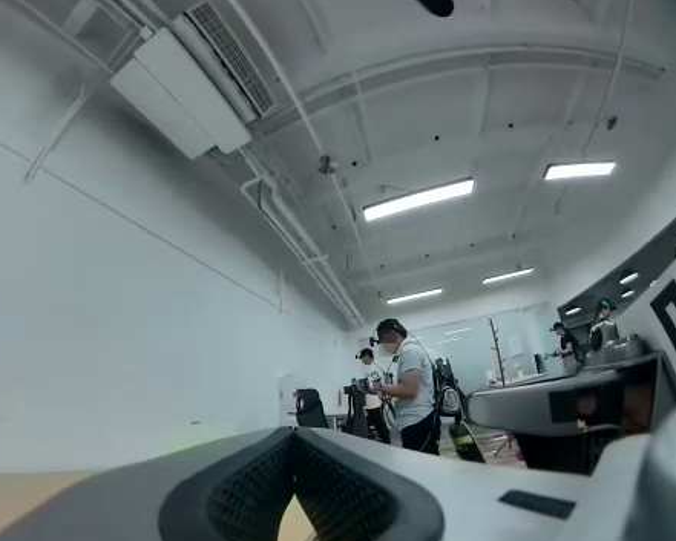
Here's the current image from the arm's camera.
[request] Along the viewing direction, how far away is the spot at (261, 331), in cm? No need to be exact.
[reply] Roughly 231 cm.
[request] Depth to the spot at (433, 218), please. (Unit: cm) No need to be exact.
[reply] Roughly 455 cm.
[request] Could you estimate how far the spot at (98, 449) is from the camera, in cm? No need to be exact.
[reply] Roughly 50 cm.
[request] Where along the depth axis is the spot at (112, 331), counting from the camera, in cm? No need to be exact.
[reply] Roughly 82 cm.
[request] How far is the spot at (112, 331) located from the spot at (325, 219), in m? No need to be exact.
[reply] Roughly 3.64 m.
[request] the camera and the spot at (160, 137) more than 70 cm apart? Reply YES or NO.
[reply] YES.
